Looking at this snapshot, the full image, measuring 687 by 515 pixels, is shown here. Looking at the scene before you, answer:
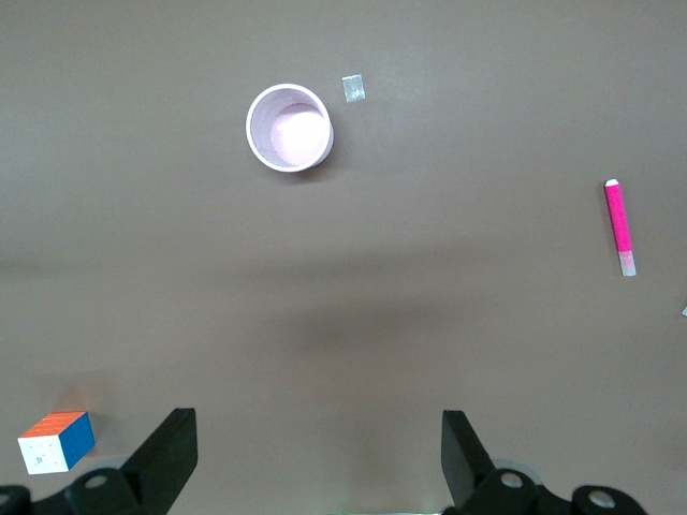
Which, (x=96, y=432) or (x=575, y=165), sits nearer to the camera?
(x=575, y=165)

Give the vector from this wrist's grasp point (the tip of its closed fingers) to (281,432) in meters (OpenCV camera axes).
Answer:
(-0.089, 0.198, 0.467)

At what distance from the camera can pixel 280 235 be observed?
0.56m

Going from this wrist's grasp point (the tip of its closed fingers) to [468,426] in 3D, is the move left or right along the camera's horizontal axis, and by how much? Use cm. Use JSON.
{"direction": "right", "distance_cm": 5.0}

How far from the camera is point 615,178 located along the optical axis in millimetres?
531

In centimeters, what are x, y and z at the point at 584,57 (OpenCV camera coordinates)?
(28.8, -24.9, 50.0)

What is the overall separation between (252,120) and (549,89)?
14.25 inches

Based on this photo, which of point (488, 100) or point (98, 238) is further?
point (98, 238)

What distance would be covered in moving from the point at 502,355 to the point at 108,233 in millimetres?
577

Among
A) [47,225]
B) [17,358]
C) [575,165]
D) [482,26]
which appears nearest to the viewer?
[482,26]

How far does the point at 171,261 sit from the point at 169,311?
75mm

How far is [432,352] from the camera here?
59.3 centimetres

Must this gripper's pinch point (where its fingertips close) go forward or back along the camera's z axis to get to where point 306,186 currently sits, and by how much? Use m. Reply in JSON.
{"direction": "forward", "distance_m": 0.384}

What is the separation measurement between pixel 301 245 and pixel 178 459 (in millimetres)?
439

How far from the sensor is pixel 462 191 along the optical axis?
0.54 m

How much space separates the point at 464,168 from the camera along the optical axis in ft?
1.76

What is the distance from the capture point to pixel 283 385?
61.3cm

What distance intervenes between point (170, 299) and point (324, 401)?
0.881 feet

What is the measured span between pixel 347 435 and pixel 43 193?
1.803 ft

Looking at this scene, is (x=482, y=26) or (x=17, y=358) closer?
(x=482, y=26)

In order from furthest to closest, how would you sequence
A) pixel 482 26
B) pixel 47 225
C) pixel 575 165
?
pixel 47 225
pixel 575 165
pixel 482 26

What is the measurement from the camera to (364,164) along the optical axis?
1.767ft

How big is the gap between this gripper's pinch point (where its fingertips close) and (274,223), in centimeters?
42.1

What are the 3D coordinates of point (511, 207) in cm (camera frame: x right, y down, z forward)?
(21.6, -7.2, 54.4)

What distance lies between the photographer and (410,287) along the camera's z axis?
57.3 centimetres

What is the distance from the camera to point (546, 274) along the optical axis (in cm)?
56.2

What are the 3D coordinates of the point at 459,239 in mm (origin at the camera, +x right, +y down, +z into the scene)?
(151, -30, 556)
